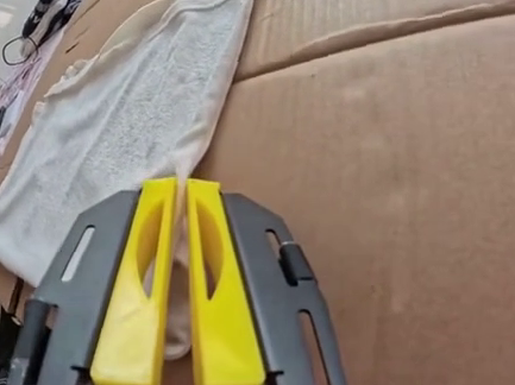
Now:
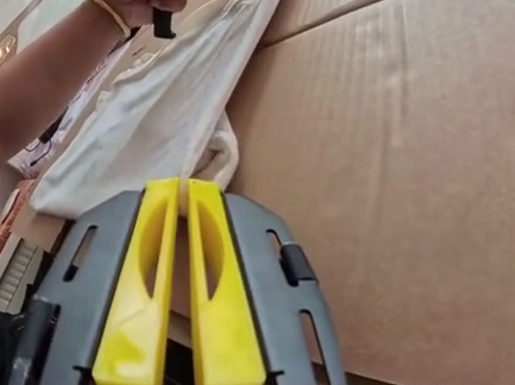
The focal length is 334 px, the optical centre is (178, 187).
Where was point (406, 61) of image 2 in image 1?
[412, 171]
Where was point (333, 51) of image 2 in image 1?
[310, 124]
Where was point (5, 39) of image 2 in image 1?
out of view
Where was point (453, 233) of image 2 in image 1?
out of view
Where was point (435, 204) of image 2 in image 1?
out of view
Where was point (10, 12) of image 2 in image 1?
out of view
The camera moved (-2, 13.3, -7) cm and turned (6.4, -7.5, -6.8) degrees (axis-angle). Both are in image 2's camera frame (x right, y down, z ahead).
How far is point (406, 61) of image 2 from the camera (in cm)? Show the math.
Match in image 1: (412, 171)
Lens distortion: too large to triangulate
Depth ~ 23.0 cm
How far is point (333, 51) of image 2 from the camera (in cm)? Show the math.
Match in image 1: (310, 124)
Lens distortion: too large to triangulate
Depth ~ 31.1 cm
